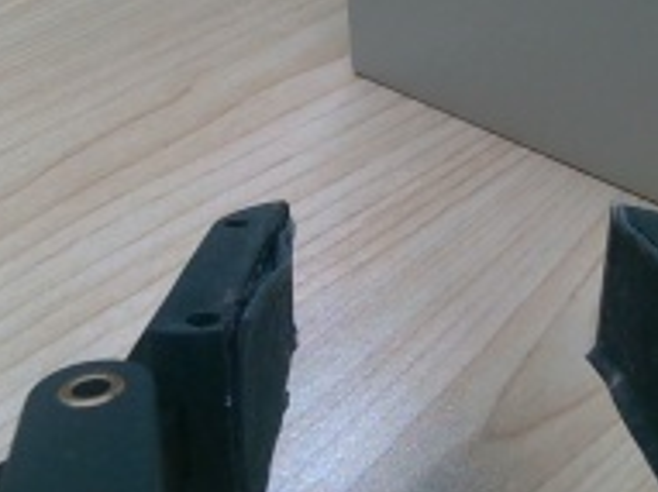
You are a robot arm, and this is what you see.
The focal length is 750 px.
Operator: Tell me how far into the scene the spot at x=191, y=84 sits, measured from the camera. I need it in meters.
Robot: Roughly 0.212 m
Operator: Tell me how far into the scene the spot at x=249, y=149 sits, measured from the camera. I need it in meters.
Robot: Roughly 0.192 m
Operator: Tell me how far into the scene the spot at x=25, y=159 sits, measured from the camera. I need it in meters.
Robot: Roughly 0.195 m
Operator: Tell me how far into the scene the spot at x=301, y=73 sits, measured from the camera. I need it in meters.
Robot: Roughly 0.213 m
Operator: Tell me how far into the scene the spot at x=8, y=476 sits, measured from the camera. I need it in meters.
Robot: Roughly 0.060 m
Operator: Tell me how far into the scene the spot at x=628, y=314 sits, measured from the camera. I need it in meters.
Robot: Roughly 0.091 m
